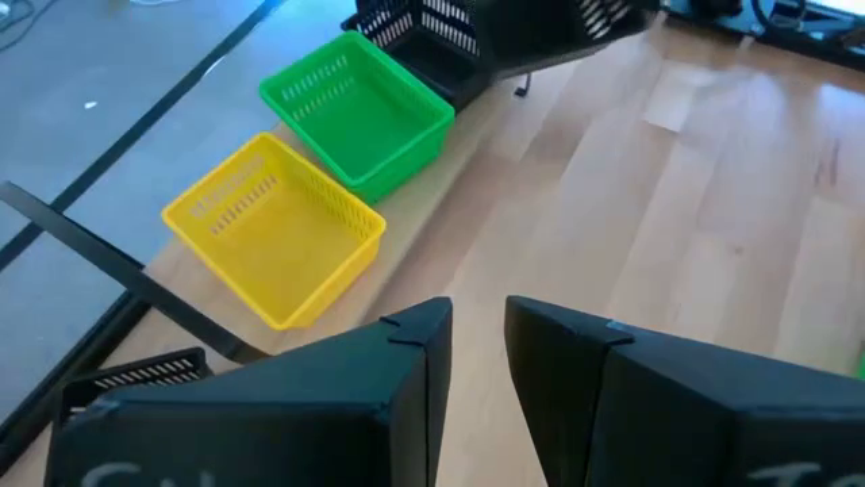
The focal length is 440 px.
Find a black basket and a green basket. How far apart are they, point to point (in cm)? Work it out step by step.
Black basket: pixel (422, 29), depth ≈ 53.1 cm
Green basket: pixel (361, 110), depth ≈ 46.3 cm
Gap in the image plane ≈ 13.6 cm
Depth gap = 53.1 - 46.3 = 6.8 cm
Total distance = sqrt(gap in the image plane^2 + depth gap^2) = sqrt(13.6^2 + 6.8^2) = 15.2 cm
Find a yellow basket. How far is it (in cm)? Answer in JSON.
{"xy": [280, 230], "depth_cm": 41.7}
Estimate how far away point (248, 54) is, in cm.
172.0
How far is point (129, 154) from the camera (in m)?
1.484
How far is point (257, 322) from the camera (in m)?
0.391
